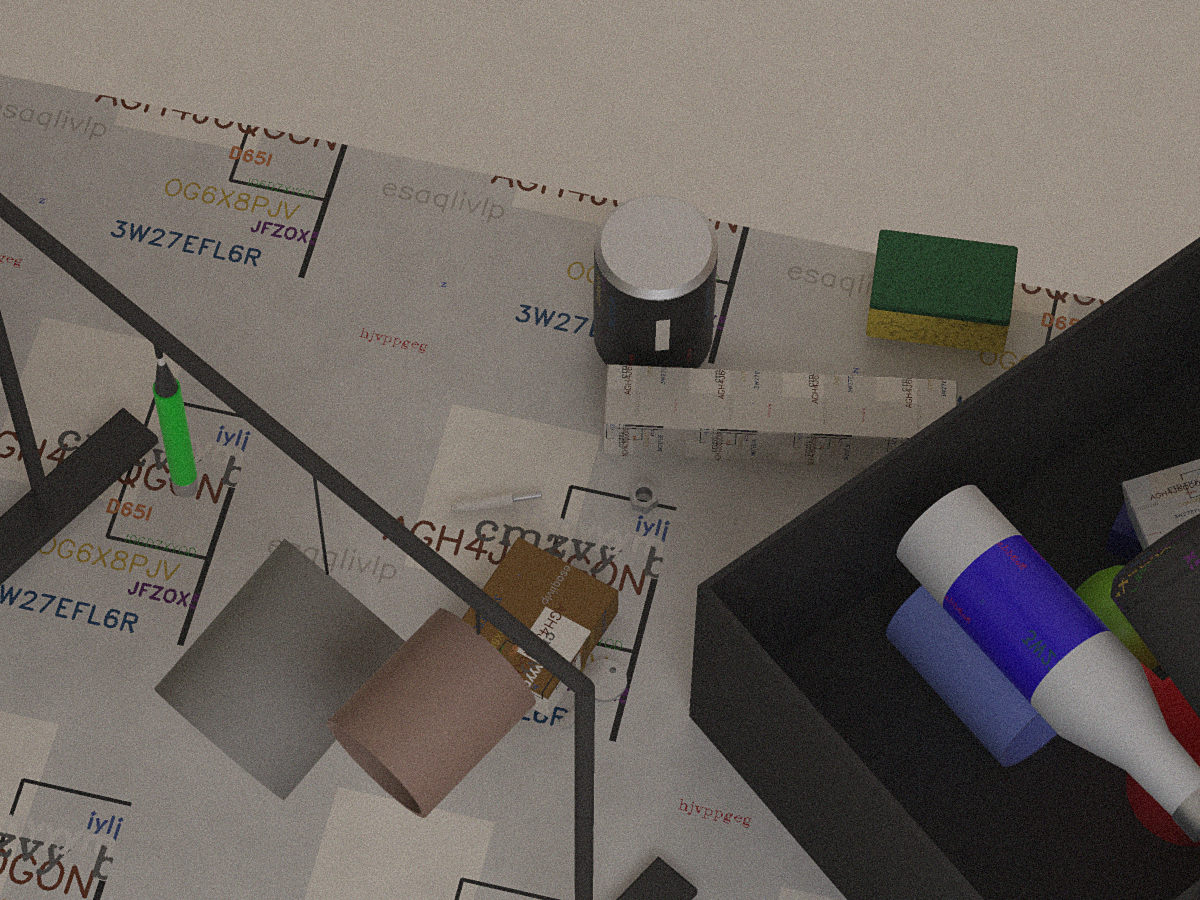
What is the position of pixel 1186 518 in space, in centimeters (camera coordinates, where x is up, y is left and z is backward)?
(-4.0, -34.0, -209.7)

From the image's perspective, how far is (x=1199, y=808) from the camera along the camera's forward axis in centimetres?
194.6

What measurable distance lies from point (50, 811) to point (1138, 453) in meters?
0.689

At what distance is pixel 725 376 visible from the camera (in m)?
2.195

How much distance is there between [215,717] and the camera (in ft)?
6.120

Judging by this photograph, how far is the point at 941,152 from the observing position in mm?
3164

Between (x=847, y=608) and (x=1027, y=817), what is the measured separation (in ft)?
0.545

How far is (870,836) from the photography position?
6.473 feet

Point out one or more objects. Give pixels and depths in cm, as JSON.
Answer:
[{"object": "sponge", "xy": [942, 291], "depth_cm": 222.3}, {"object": "plug", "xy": [492, 501], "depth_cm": 218.8}]

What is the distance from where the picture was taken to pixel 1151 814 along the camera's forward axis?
2074 millimetres

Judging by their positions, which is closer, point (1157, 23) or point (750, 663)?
point (750, 663)

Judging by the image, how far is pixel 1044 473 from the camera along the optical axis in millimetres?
2204

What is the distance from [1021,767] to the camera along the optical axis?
2.110m

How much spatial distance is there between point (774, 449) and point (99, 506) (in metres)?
0.410

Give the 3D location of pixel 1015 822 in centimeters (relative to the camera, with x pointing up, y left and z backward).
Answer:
(-21.5, -24.0, -209.3)

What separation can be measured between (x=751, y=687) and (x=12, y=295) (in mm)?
571

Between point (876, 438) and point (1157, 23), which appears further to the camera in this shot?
point (1157, 23)

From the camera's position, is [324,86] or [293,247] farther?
[324,86]
